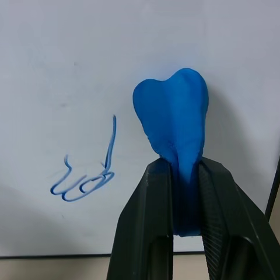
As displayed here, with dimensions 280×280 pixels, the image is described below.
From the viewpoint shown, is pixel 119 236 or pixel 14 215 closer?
pixel 119 236

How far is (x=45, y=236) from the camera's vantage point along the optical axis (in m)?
0.20

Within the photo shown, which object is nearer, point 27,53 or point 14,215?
point 27,53

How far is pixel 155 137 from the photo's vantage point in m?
0.10

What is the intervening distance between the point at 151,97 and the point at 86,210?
11.5 cm

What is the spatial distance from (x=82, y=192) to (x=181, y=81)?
0.11 meters

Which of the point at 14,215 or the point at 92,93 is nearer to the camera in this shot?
the point at 92,93

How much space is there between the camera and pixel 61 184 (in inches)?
6.38

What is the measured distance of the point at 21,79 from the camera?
12.0 centimetres

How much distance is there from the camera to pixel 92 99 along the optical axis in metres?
0.12

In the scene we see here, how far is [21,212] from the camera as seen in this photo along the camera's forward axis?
182 millimetres

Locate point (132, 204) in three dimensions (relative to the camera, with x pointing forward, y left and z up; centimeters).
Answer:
(6.9, 0.2, -1.9)

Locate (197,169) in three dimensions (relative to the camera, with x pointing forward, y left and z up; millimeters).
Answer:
(86, -22, -11)

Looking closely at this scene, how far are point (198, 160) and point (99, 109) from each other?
2.54 inches

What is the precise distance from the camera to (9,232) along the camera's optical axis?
0.20 meters

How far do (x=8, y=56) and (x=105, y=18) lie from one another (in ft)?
0.17

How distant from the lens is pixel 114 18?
101 millimetres

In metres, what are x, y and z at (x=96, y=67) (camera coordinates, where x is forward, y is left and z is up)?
(0.114, 0.021, 0.036)

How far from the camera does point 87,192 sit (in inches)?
6.52

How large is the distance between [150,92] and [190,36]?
0.108ft

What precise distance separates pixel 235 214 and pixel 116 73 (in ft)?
0.28

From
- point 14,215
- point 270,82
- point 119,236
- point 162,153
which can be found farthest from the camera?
point 14,215

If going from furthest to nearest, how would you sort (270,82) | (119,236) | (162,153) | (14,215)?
(14,215) > (270,82) > (162,153) > (119,236)
